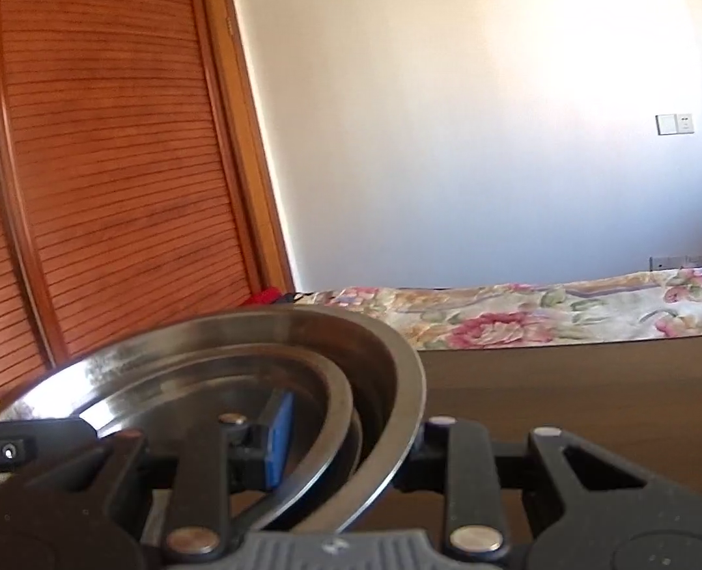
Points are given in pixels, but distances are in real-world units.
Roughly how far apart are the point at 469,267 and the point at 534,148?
59.9 centimetres

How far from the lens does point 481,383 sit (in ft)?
1.231

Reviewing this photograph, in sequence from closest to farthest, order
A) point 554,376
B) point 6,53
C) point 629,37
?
point 554,376 < point 6,53 < point 629,37

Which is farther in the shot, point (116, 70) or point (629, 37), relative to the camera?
point (629, 37)

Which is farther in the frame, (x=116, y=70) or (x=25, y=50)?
(x=116, y=70)

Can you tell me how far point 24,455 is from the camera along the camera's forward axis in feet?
0.434

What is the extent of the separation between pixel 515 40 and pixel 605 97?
43.6 cm

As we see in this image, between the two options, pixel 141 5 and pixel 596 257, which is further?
pixel 596 257

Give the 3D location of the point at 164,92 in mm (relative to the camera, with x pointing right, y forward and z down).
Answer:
(-482, 1121, -504)

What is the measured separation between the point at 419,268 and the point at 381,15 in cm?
117.3

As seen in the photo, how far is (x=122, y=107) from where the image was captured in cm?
100.0

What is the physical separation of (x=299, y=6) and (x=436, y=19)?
693 millimetres

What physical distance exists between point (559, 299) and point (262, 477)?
48.49 inches

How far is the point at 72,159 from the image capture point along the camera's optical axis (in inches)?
34.67

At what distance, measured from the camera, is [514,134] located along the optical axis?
1.853 metres

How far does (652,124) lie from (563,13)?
1.879 feet

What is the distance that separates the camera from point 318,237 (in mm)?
2394

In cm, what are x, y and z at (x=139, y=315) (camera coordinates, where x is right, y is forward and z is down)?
(-48.3, 103.4, 7.1)

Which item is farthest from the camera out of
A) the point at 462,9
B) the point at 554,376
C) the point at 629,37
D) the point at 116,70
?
the point at 462,9

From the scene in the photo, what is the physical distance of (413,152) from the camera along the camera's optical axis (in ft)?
6.769

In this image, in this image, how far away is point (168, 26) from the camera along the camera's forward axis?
1122 millimetres

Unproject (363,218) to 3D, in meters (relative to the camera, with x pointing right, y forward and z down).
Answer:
(0.060, 2.255, -0.309)

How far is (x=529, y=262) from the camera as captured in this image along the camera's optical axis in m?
1.977
